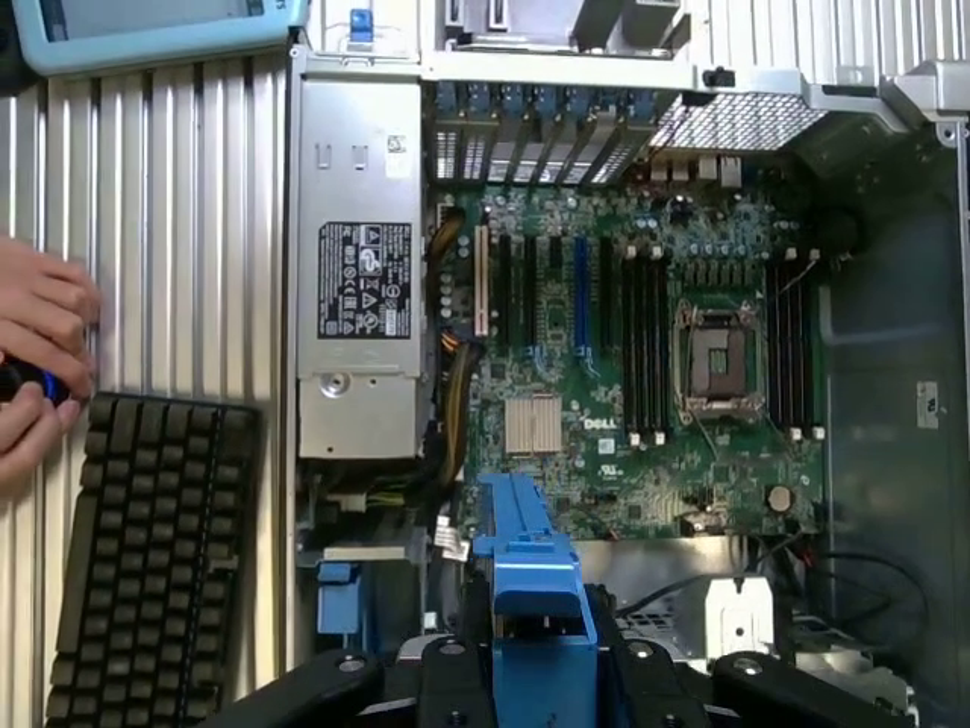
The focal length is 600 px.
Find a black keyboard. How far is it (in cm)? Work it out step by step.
Position in the image: (170, 463)
Edges: (68, 556), (235, 580)
Size in pixels = sqrt((235 - 68)**2 + (580 - 556)**2) = 169 px
True size ~ 12.2 cm
Depth = focal length * true size / size in pixels = 600 * 12.2 / 169 = 43.3 cm
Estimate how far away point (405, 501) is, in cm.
40.5
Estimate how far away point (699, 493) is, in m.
0.487
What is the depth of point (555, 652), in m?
0.101
